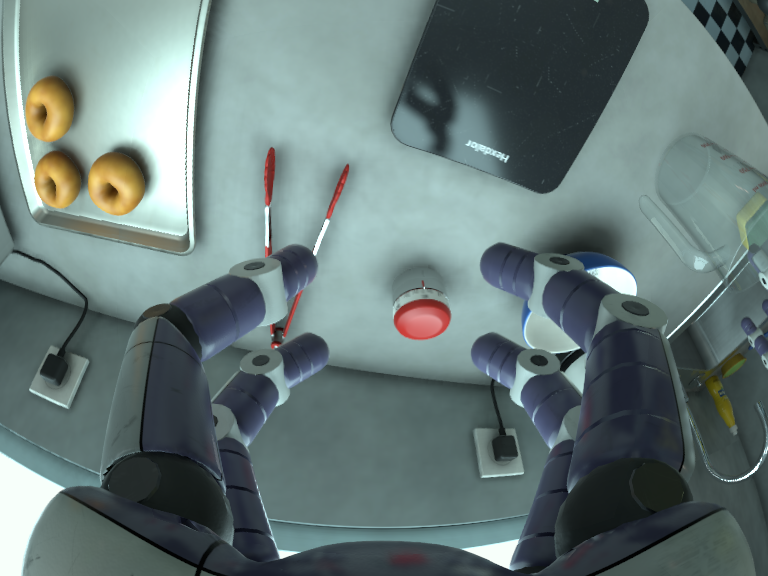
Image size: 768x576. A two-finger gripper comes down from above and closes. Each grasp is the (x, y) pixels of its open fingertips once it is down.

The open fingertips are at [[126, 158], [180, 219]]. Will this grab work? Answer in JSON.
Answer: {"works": false, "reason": "finger_hits_object"}

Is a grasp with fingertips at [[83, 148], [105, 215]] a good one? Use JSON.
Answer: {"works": false, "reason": "slips"}

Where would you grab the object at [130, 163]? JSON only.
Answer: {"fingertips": [[98, 146], [146, 209]]}

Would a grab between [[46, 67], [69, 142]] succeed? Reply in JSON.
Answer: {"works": true}

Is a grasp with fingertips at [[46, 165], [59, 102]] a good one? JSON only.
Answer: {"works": false, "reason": "finger_hits_object"}

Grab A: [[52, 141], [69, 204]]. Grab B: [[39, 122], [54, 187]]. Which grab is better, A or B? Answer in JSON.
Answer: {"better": "A", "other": "finger_hits_object"}

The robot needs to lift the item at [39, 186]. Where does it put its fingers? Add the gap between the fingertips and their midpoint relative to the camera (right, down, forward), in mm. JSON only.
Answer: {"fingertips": [[46, 143], [82, 203]], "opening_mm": 88, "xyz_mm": [-357, -127, 243]}

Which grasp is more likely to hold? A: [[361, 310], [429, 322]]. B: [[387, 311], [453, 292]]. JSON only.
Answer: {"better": "B", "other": "slips"}

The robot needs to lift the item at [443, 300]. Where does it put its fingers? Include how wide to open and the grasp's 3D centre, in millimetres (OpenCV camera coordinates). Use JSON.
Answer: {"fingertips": [[383, 308], [457, 298]], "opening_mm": 82, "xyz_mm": [40, 17, 370]}

